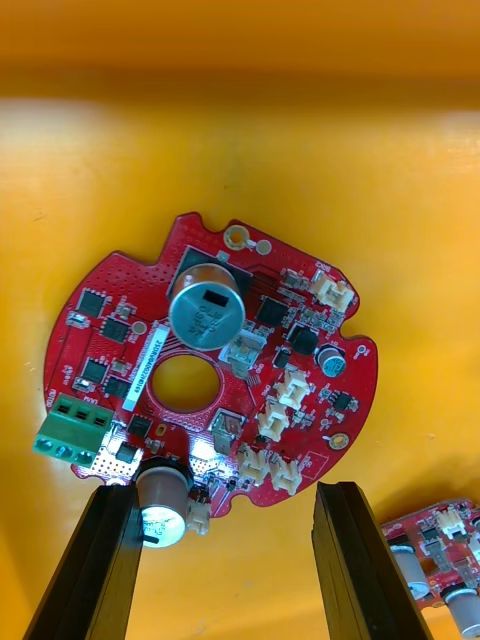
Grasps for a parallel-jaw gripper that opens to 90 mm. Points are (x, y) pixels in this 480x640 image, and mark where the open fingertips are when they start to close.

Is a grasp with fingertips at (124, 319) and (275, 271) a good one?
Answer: Yes

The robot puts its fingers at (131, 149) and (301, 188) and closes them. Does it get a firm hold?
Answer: No

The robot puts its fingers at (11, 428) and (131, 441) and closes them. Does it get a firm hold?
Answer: Yes

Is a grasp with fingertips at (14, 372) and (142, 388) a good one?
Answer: No

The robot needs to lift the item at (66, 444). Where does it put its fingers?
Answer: [[61, 501], [94, 334]]

